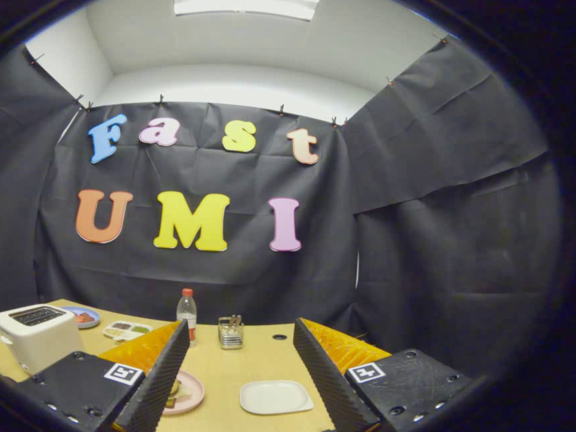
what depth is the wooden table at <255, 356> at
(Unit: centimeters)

51 cm

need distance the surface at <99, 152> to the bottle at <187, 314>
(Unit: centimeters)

115 cm

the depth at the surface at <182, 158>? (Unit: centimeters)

103 cm

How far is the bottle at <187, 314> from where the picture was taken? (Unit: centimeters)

53 cm

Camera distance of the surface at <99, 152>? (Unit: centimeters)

82 cm

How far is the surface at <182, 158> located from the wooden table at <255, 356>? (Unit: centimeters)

111 cm

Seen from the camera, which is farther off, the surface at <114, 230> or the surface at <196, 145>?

The surface at <196, 145>

